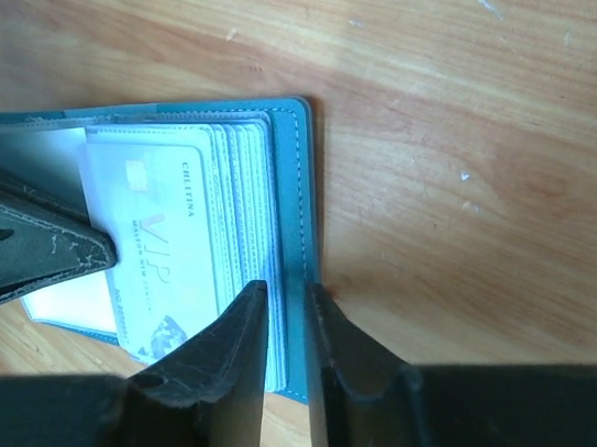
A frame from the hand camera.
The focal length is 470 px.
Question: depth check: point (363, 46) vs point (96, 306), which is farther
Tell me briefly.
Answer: Point (96, 306) is the farther one.

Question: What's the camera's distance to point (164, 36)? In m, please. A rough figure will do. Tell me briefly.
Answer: Somewhere near 0.16 m.

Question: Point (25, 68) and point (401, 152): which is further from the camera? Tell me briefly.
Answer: The more distant is point (25, 68).

